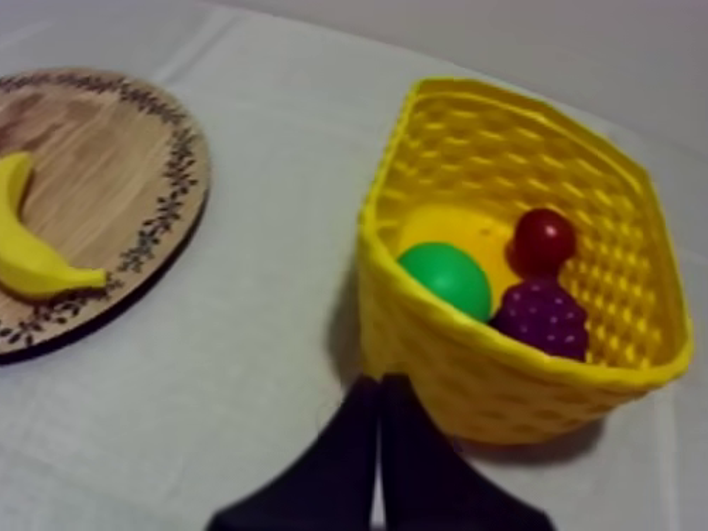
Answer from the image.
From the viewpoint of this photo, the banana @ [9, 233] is 27.0 centimeters away.
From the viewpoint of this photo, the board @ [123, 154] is 37.7 centimeters away.
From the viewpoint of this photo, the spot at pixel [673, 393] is 33.4 centimeters away.
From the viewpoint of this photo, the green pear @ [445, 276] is 27.5 centimeters away.
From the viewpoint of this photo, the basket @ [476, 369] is 22.2 centimeters away.
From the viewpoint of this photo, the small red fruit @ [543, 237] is 35.9 centimeters away.
